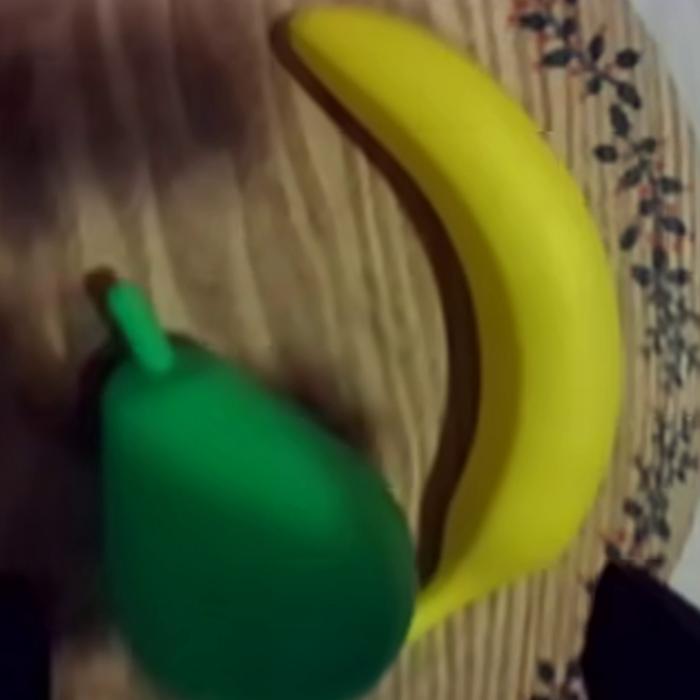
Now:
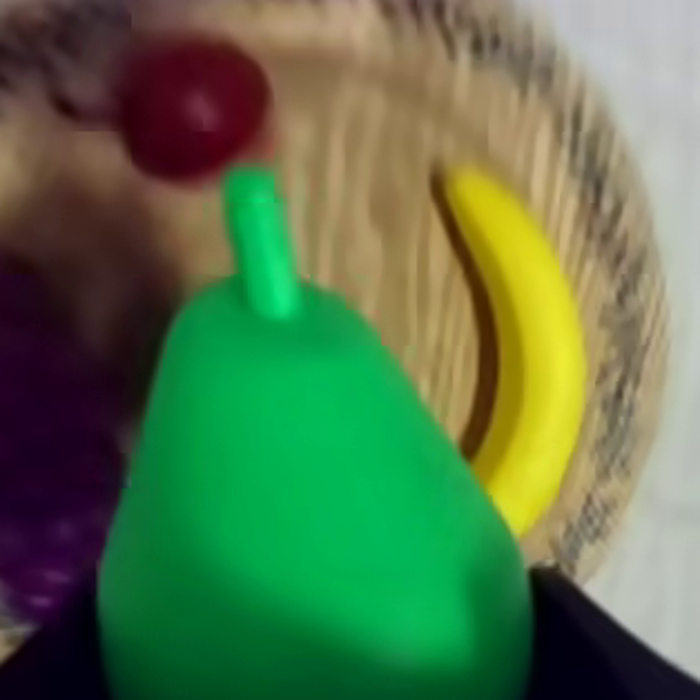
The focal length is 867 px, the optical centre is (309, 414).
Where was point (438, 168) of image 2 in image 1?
[275, 15]
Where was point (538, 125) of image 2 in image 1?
out of view
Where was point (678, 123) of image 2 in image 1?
out of view
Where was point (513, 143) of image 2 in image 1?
out of view
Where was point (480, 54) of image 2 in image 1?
out of view
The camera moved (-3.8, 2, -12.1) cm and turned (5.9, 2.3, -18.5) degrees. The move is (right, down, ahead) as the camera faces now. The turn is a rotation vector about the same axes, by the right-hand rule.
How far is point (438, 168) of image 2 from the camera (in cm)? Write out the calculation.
Same point in image 1: (275, 15)
Lens distortion: too large to triangulate
Depth ≈ 32.5 cm
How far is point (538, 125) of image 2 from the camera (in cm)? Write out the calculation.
Same point in image 1: out of view, so can't triangulate
Depth ≈ 32.5 cm
